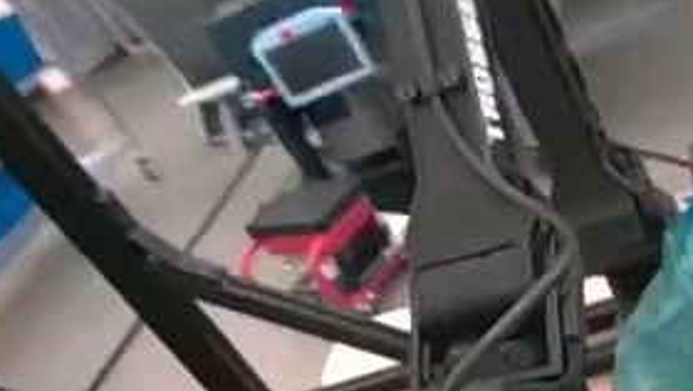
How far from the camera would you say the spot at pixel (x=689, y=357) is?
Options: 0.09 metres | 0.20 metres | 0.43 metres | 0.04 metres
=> 0.43 metres
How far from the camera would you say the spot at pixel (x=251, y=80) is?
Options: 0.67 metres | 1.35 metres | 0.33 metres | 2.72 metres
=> 2.72 metres
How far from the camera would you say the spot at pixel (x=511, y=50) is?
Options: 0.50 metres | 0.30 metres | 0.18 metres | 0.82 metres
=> 0.50 metres
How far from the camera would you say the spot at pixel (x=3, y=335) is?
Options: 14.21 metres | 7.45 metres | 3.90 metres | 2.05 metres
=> 3.90 metres
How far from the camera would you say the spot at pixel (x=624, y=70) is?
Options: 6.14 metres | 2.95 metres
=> 2.95 metres
